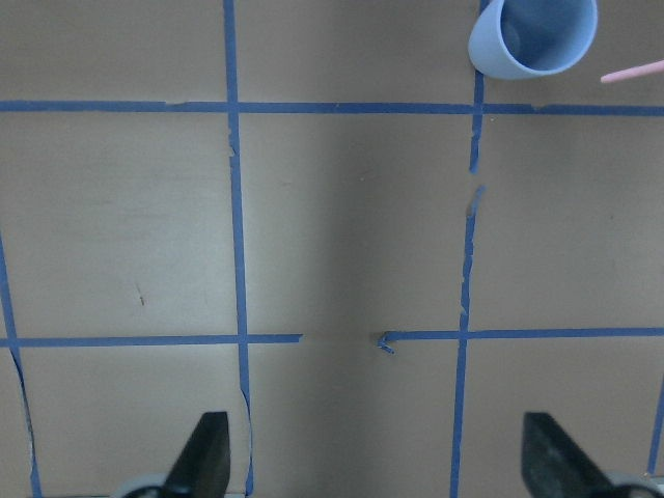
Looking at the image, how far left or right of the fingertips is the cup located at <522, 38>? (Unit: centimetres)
16.5 to the right
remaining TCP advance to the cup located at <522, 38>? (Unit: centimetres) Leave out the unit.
33.1
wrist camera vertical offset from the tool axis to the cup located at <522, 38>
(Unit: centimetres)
22.6 up
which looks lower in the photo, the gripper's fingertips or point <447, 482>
point <447, 482>
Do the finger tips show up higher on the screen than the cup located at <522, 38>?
no
